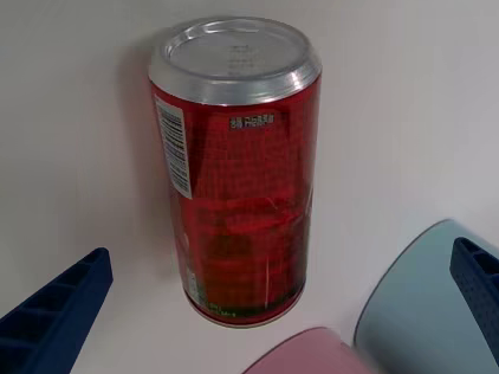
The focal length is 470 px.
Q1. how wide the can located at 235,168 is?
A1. 0.047 m

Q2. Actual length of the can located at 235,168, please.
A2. 0.111 m

